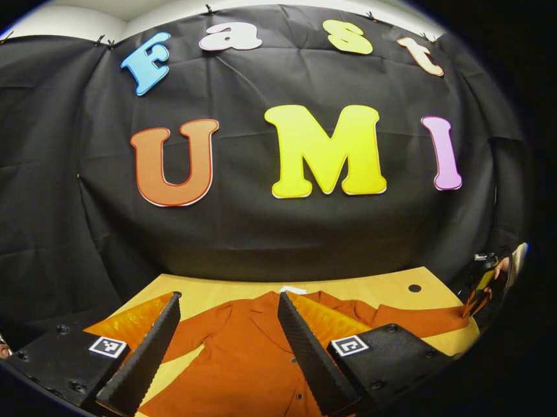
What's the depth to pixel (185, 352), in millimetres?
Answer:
309 millimetres
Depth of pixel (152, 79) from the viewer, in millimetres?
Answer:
491 millimetres
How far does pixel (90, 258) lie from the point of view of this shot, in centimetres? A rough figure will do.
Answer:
50 centimetres
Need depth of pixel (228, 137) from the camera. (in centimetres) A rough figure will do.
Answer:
54 centimetres
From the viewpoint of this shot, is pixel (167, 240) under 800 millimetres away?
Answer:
Yes
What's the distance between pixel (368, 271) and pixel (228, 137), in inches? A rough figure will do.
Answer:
26 inches
